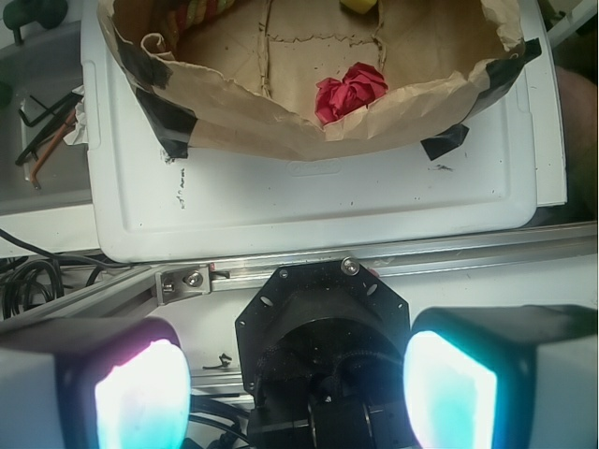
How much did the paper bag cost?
The photo can't show that.
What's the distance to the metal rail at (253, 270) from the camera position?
Approximately 29.6 cm.
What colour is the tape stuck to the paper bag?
The tape is black.
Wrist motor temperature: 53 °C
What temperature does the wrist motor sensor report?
53 °C
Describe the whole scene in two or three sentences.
An open brown paper bag with black tape on it sits on a white plastic surface, with a few items inside. Below it are metal rails, a black bracket and dark cables. Two gripper fingers with brightly glowing tips reach in from the bottom corners.
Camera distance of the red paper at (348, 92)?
Approximately 24.0 cm.
